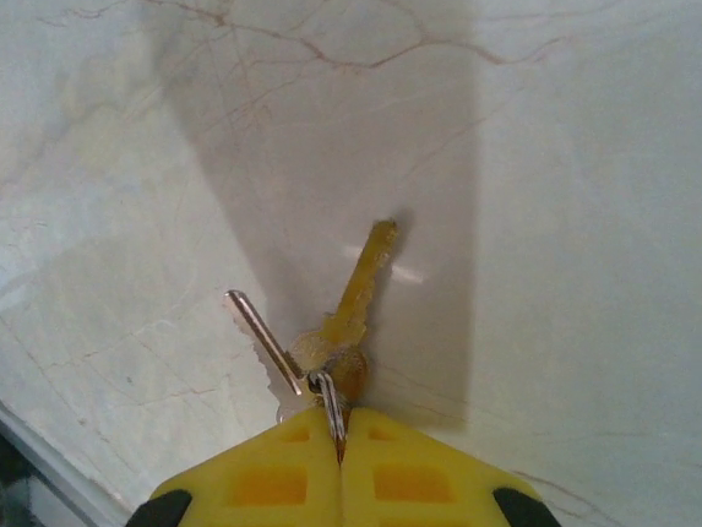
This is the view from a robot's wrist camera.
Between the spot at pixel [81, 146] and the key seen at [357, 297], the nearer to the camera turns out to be the key seen at [357, 297].
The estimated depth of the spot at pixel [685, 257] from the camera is 6.3cm.
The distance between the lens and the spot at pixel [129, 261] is 11.9cm.
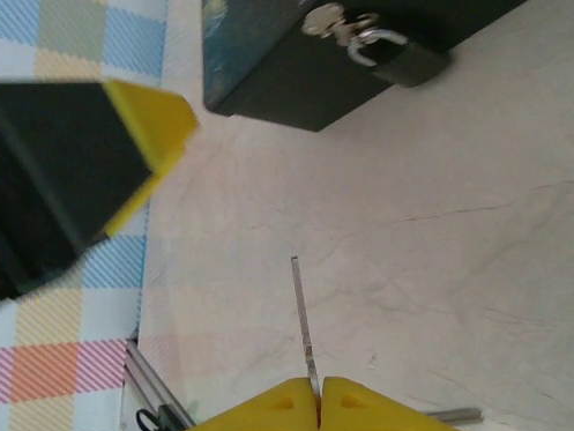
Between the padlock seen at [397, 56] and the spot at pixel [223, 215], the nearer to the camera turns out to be the padlock seen at [397, 56].
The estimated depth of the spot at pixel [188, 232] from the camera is 55.4cm.
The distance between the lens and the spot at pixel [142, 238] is 77.1cm.
